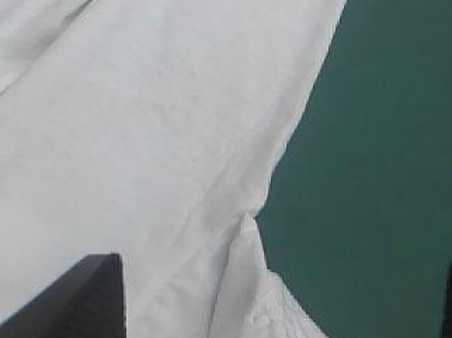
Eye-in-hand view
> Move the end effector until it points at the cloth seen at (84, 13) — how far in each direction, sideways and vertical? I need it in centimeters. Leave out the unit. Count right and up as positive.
-9.3, 0.6
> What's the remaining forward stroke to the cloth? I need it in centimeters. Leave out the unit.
22.2
